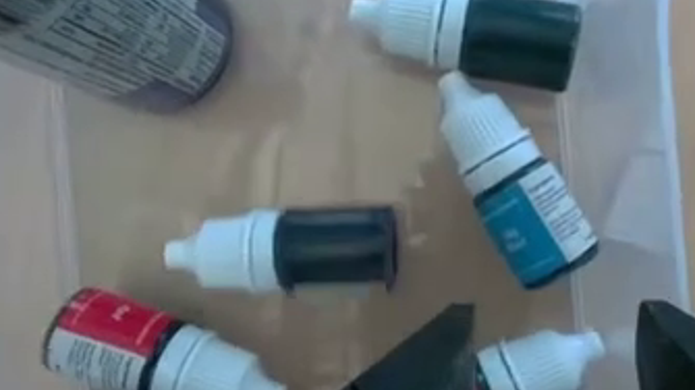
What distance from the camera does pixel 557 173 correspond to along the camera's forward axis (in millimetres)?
153

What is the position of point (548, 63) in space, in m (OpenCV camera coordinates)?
(0.044, -0.029, 0.142)

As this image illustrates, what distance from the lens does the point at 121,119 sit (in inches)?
6.75

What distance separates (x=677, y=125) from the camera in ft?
0.49

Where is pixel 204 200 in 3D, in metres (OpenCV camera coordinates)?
(-0.033, 0.001, 0.167)

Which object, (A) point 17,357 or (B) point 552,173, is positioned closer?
(B) point 552,173

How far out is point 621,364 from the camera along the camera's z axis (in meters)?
0.15

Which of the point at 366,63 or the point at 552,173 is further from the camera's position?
the point at 366,63

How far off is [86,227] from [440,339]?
4.41 inches

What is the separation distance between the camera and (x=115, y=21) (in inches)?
4.70

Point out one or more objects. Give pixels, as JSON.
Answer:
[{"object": "clear glossy plastic tray", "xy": [623, 146]}]

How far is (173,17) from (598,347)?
10.9 centimetres

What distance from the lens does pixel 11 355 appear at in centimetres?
17.4

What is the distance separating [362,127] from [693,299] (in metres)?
0.09

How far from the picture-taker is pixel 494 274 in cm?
15.5

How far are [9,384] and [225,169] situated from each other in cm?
7.2

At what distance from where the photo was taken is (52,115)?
0.17 meters
